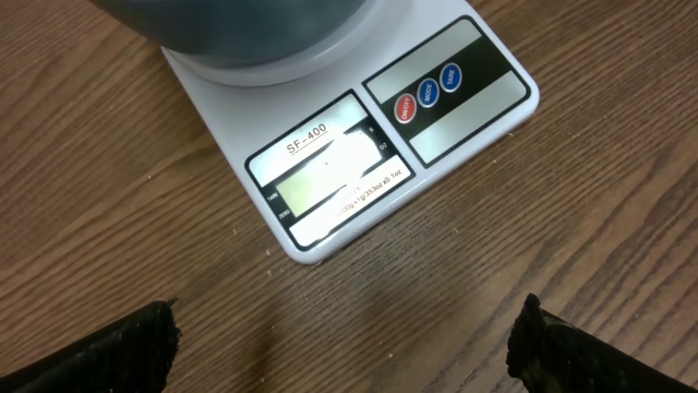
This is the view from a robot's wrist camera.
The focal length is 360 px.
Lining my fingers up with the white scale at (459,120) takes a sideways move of 5.5 cm to the right.
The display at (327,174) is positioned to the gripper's left.
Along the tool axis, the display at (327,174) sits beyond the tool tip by 9.3 cm.
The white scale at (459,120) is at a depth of 17.7 cm.
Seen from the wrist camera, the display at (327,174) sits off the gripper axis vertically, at 0.5 cm up.
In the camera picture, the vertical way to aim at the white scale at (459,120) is up.
